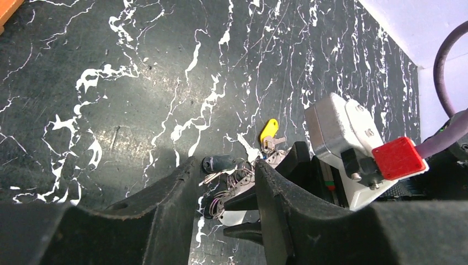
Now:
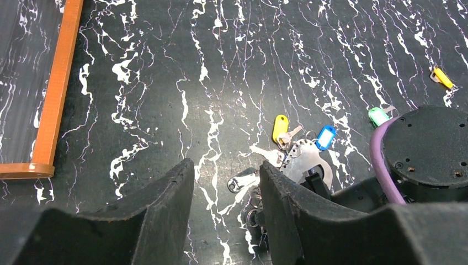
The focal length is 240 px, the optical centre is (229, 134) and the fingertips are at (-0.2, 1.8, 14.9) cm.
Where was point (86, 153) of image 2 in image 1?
[56, 41]
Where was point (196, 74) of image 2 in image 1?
[218, 34]
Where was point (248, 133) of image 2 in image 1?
[240, 120]
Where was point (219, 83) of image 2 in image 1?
[235, 57]
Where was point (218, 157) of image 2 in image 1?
[205, 129]
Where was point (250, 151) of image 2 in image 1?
[236, 138]
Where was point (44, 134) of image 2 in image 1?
out of view
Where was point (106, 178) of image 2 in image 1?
[70, 85]
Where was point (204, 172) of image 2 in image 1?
[185, 136]
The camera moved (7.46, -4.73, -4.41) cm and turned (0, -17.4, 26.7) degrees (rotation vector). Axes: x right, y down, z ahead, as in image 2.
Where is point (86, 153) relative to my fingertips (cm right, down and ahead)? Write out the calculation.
Match in image 1: (56, 41)
Lens distortion: small
Corrected for the turn = (56, 41) rotated by (0, 17.4, -26.7) degrees = (129, 115)
Shift in x = 129 - 86 = 43 px
Pixels from centre = 129 - 229 = -100 px
Depth = (focal length * move right - pixels from centre * move ahead) / shift = (240 * 7.46 - (-100) * (-4.41)) / 43 = (1790.4 - 441) / 43 = 1349.4 / 43 = 31.4 cm
Right of the camera: about -19.0 cm
Down from the camera: about 2.5 cm
Offset = (right, down, depth) - fingertips = (-19.0, 2.5, 31.4) - (-0.2, 1.8, 14.9) = (-18.8, 0.7, 16.5) cm
Between the fingers? no
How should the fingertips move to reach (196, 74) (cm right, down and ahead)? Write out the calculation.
Match in image 1: (218, 34)
Lens distortion: small
Corrected for the turn = (218, 34) rotated by (0, 17.4, -26.7) degrees = (245, 33)
Shift in x = 245 - 196 = 49 px
Pixels from centre = 245 - 229 = 16 px
Depth = (focal length * move right - pixels from centre * move ahead) / shift = (240 * 7.46 - 16 * (-4.41)) / 49 = (1790.4 - (-70.56)) / 49 = 1860.96 / 49 = 38.0 cm
Right of the camera = (x - centre x) * depth / focal length = (196 - 229) * 38.0 / 240 = -5.2 cm
Down from the camera = (y - centre y) * depth / focal length = (74 - 134) * 38.0 / 240 = -9.5 cm
Offset = (right, down, depth) - fingertips = (-5.2, -9.5, 38.0) - (-0.2, 1.8, 14.9) = (-5.0, -11.3, 23.1) cm
Between the fingers? no
